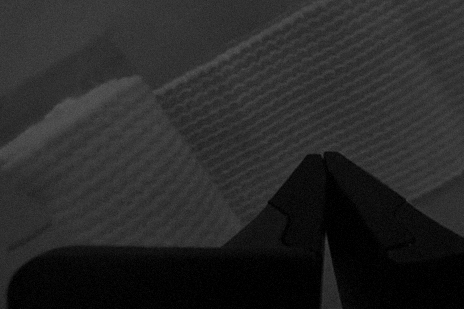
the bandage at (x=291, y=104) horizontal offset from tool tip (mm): left 7
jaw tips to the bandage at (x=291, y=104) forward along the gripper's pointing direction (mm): 23
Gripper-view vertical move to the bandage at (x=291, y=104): up
